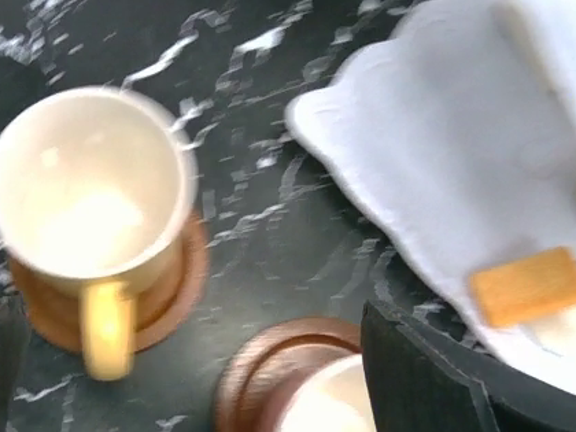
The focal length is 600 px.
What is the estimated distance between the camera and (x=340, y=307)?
349 mm

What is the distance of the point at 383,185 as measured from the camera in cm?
36.7

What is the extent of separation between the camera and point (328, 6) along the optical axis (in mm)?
412

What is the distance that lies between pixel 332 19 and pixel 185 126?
5.02 inches

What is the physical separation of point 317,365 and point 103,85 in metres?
0.212

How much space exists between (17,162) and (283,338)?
172mm

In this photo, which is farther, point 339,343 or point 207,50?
point 207,50

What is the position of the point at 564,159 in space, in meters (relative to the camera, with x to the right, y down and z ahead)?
(0.177, -0.036, 0.406)

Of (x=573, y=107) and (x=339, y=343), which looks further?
(x=339, y=343)

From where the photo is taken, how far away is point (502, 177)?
1.288 feet

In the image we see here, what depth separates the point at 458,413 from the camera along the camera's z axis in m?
0.092

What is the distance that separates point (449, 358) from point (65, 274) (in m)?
0.158

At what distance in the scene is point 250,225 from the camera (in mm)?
353

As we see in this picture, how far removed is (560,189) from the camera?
1.304 feet

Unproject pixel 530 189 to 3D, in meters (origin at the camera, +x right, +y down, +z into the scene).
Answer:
(0.151, -0.016, 0.393)

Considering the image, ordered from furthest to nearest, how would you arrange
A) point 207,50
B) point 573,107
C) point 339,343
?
point 207,50 → point 339,343 → point 573,107

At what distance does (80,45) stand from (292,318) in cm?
21.5

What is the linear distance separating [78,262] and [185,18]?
21.2 cm

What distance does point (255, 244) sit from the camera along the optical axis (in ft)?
1.150

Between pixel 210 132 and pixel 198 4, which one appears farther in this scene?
pixel 198 4

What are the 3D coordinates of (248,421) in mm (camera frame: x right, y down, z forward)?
(-21, 109, 310)

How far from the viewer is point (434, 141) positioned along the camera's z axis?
0.391 metres

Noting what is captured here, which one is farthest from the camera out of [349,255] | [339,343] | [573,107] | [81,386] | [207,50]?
[207,50]
